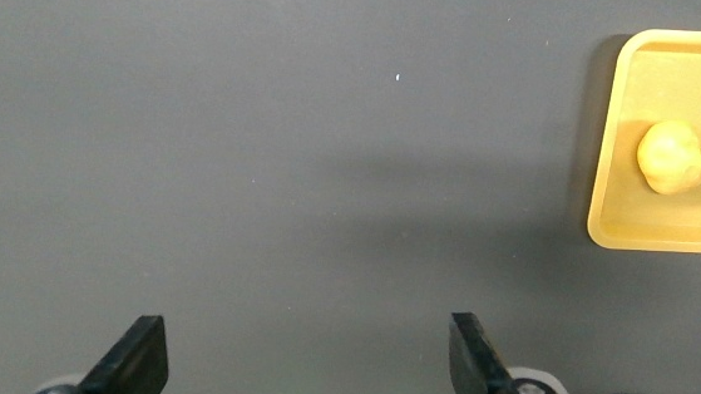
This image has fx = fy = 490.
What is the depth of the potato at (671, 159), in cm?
58.4
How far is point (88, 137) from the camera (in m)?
0.603
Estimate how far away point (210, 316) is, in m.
0.665
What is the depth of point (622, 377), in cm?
68.0
